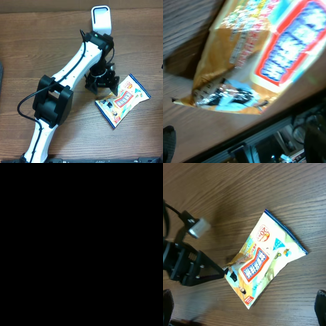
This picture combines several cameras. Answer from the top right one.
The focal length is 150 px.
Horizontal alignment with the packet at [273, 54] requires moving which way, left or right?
Looks like right.
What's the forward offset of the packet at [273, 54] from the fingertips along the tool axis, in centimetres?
About 6.5 cm.
